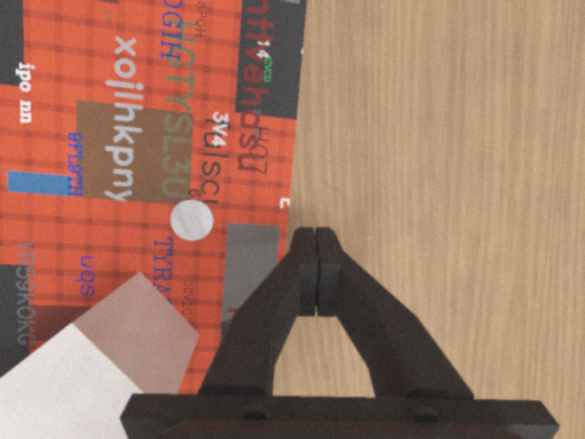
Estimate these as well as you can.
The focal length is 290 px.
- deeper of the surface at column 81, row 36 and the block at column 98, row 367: The surface at column 81, row 36.
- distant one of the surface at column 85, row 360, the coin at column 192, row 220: The coin at column 192, row 220.
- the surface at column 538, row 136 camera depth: 183 mm.
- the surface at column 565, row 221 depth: 193 mm.
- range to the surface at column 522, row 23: 172 mm.
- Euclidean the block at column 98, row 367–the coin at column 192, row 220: 79 mm.
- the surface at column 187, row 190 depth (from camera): 160 mm.
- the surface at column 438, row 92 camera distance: 172 mm.
